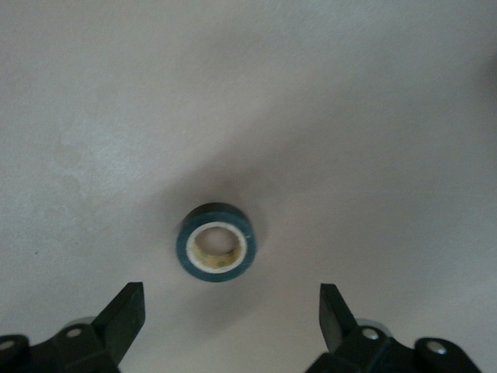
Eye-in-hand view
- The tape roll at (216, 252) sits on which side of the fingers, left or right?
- Left.
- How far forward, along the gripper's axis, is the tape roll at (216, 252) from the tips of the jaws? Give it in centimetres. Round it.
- About 6 centimetres.
